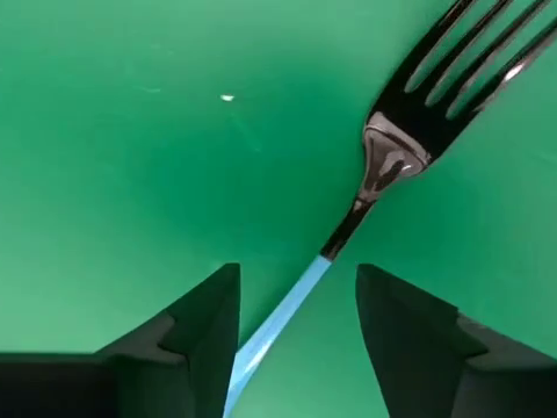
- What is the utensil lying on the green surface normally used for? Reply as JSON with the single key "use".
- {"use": "eating food"}
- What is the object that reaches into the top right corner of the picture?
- A fork
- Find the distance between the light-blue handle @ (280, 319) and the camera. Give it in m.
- Roughly 0.132 meters.
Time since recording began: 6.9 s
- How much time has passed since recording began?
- 6.9 seconds
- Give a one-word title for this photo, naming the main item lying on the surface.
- Fork
